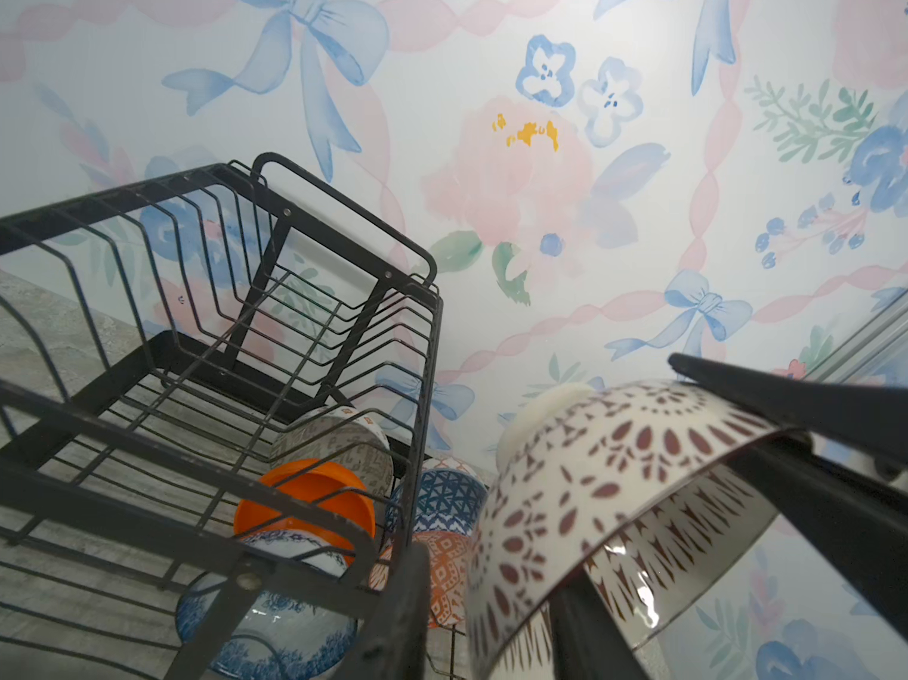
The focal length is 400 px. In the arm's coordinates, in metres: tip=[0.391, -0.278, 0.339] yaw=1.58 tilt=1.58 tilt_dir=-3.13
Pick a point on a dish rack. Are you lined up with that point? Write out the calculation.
Dish rack: at (114, 403)
Where the gripper would land, going straight down: (486, 565)
Offset right in the image: about -0.196 m
Offset up in the image: about 0.237 m
Image right, in the arm's axes = (cos(yaw), sin(yaw)) = (cos(1.58), sin(1.58)) = (-0.009, 1.000)
Image up, in the arm's axes = (-sin(yaw), cos(yaw)) = (-1.000, -0.009)
Move = offset right * image right + offset up * image up = -0.196 * (-0.009, 1.000) + 0.237 * (-1.000, -0.009) = (-0.235, -0.198) m
Target = tip + move = (0.391, -0.278) + (-0.235, -0.198) = (0.156, -0.476) m
Length of the move = sqrt((-0.235)^2 + (-0.198)^2) = 0.307 m
Lined up (within 0.02 m)? 0.307 >= 0.02, so no
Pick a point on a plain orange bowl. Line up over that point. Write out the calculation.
Plain orange bowl: at (329, 477)
Where the gripper would land, going straight down: (486, 565)
Offset right in the image: about -0.011 m
Offset up in the image: about 0.194 m
Image right, in the arm's axes = (cos(yaw), sin(yaw)) = (cos(1.58), sin(1.58)) = (-0.009, 1.000)
Image up, in the arm's axes = (-sin(yaw), cos(yaw)) = (-1.000, -0.009)
Move = offset right * image right + offset up * image up = -0.011 * (-0.009, 1.000) + 0.194 * (-1.000, -0.009) = (-0.194, -0.013) m
Target = tip + move = (0.391, -0.278) + (-0.194, -0.013) = (0.197, -0.291) m
Length of the move = sqrt((-0.194)^2 + (-0.013)^2) = 0.194 m
Lined up already (within 0.02 m)? 0.194 >= 0.02, so no
